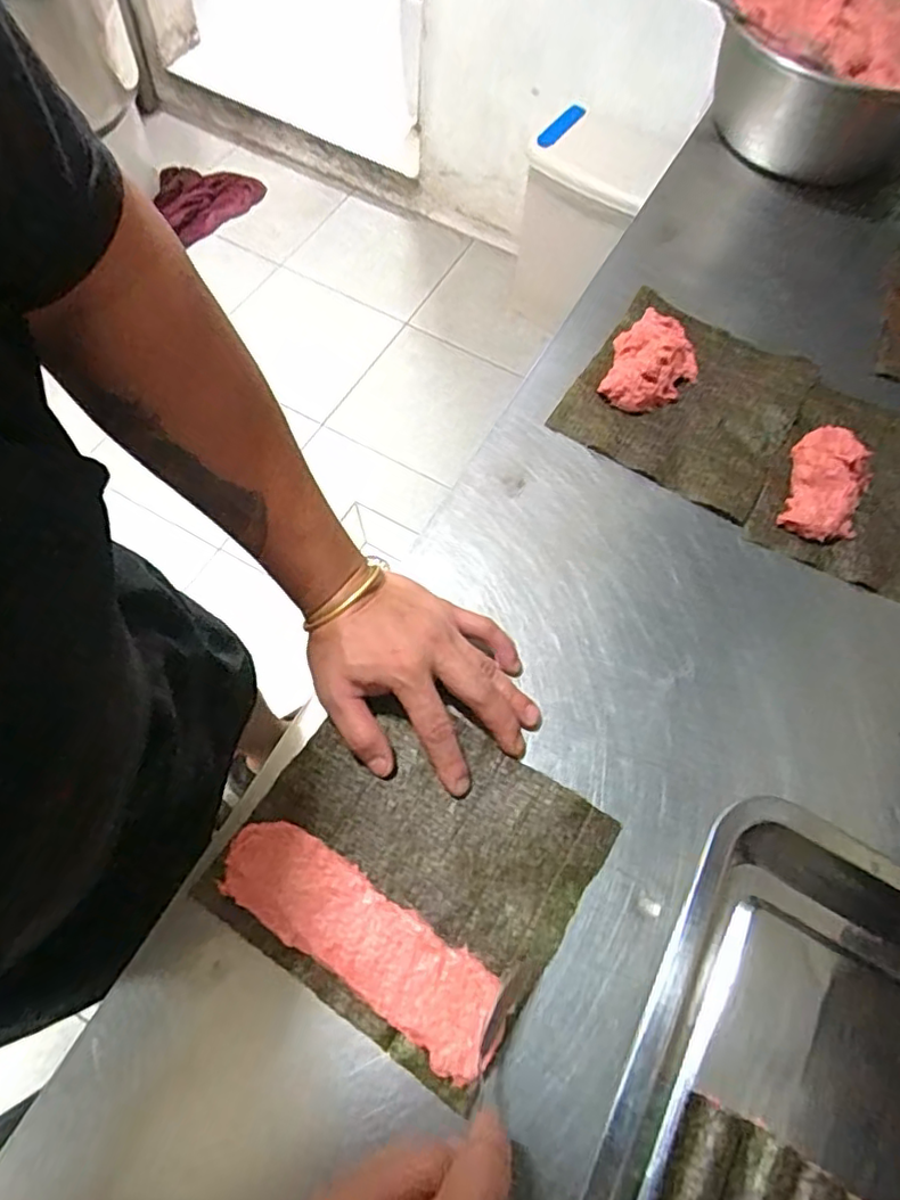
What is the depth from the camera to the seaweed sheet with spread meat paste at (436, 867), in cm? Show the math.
Edges: (282, 769), (545, 970)
Real size across the view: about 20.7 cm
Size in pixels = sqrt((545 - 282)^2 + (970 - 769)^2) = 331 px
Focal length: about 660 px
Distance from the camera = focal length * real size / size in pixels = 660 * 20.7 / 331 = 41.3 cm
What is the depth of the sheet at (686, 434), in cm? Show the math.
Edges: (592, 358), (780, 452)
Real size across the view: about 18.9 cm
Size in pixels = sqrt((780 - 592)^2 + (452 - 358)^2) = 210 px
Distance from the camera = focal length * real size / size in pixels = 660 * 18.9 / 210 = 59.4 cm
